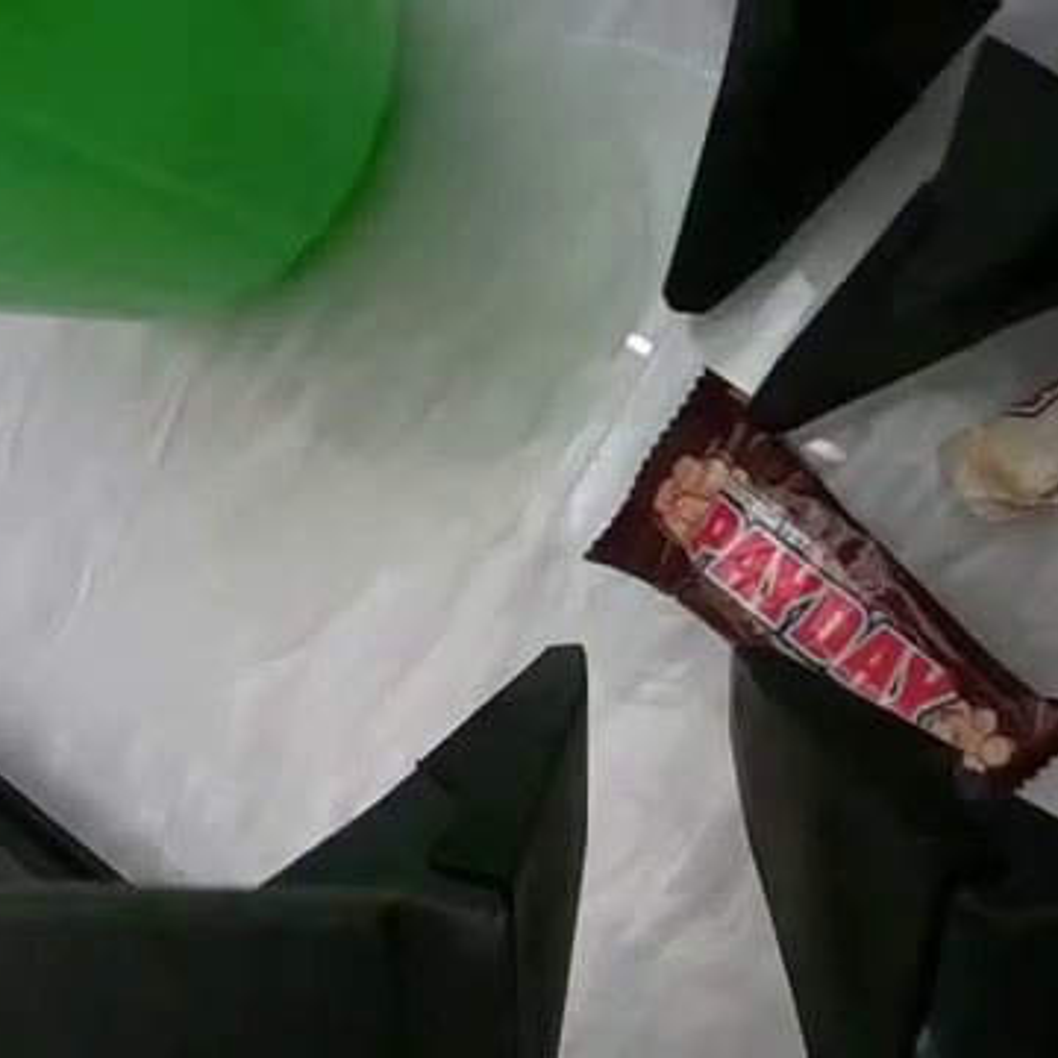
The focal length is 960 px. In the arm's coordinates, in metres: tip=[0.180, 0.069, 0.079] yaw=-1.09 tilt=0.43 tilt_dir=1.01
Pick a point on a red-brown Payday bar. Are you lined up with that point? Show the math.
Red-brown Payday bar: pixel (844, 603)
Spot straight below the gripper: (721, 640)
Offset right in the image ≈ 0.025 m
Offset up in the image ≈ 0.009 m
Image right, in the arm's axes = (cos(yaw), sin(yaw)) = (cos(-1.09), sin(-1.09)) = (0.462, -0.887)
Image up, in the arm's axes = (-sin(yaw), cos(yaw)) = (0.887, 0.462)
Move = offset right * image right + offset up * image up = 0.025 * (0.462, -0.887) + 0.009 * (0.887, 0.462) = (0.020, -0.018) m
Target = tip + move = (0.180, 0.069) + (0.020, -0.018) = (0.200, 0.051) m
Distance to move = sqrt(0.020^2 + (-0.018)^2) = 0.027 m
Lined up (within 0.02 m)? 0.027 >= 0.02, so no
